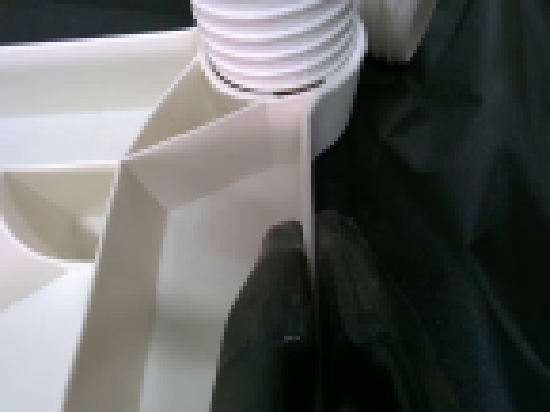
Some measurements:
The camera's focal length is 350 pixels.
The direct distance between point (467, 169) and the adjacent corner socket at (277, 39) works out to 8.3 centimeters.
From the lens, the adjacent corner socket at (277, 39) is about 9.4 centimeters away.
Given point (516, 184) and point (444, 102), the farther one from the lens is point (444, 102).
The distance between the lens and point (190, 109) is 14.2 centimeters.
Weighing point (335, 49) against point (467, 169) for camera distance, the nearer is point (335, 49).
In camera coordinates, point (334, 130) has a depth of 13.3 centimeters.
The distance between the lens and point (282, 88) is 11.4 centimeters.
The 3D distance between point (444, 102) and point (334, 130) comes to 5.0 centimeters.
